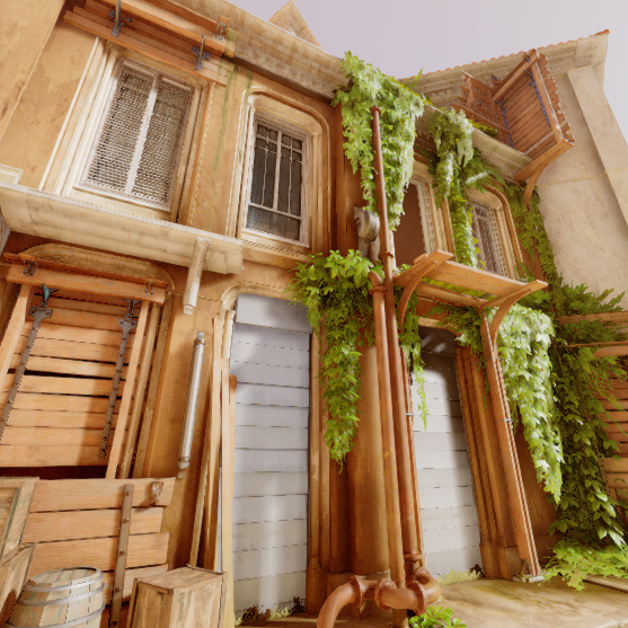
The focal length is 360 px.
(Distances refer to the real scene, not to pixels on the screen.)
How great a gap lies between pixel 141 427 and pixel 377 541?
315 cm

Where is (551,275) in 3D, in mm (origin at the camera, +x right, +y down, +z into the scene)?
(5634, -914, 8294)

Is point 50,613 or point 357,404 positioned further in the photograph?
point 357,404

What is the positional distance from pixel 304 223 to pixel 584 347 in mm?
6468

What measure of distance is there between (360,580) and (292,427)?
188 cm

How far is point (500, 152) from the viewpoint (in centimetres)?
901

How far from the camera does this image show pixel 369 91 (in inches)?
276

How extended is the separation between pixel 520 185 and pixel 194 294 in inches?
358

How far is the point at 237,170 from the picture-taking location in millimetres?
5873

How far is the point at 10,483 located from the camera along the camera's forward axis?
2868mm

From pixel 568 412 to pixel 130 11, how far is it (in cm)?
1035

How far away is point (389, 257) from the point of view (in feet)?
18.9

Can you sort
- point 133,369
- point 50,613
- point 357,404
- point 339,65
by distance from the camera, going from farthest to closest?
point 339,65
point 357,404
point 133,369
point 50,613

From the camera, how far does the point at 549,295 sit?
8.07 meters

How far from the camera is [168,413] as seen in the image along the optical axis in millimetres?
4213

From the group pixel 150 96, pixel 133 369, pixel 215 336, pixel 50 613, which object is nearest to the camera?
pixel 50 613

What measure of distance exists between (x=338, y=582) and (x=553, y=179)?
10.4m

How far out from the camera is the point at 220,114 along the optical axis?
6.09 metres

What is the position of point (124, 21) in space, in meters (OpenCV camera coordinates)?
(-3.00, -4.64, 5.77)

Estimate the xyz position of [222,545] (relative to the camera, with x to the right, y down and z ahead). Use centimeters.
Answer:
(-93, 236, 378)

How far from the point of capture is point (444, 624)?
391cm

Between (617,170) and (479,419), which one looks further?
(617,170)

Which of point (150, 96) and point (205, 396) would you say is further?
point (150, 96)
